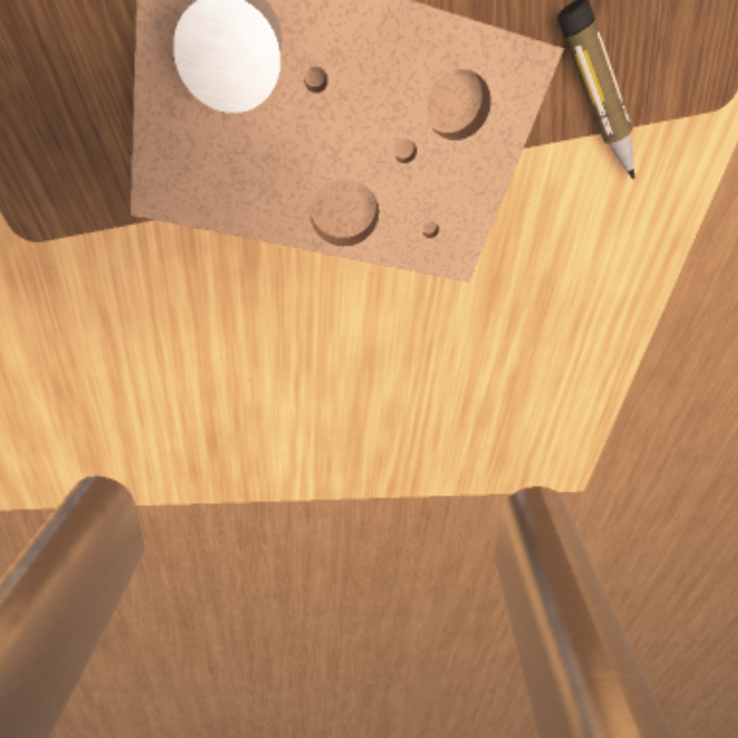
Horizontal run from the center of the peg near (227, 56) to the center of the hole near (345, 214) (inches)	4
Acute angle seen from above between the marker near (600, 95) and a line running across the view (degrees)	57
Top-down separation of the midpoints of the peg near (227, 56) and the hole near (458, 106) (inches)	4
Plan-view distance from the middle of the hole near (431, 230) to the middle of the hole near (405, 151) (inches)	2
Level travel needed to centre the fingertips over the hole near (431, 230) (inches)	3
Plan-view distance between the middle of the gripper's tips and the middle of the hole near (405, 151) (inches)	2
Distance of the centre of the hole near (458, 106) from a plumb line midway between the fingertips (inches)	3
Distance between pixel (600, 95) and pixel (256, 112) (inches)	7
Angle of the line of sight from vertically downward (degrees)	37
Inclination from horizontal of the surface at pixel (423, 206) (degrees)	0
